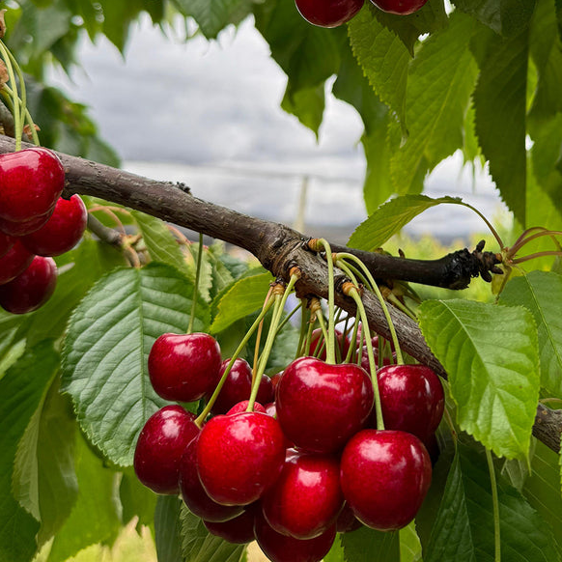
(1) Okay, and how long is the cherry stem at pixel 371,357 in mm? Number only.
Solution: 38
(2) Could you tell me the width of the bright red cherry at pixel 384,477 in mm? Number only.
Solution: 25
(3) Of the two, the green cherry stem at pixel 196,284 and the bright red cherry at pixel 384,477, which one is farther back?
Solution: green cherry stem
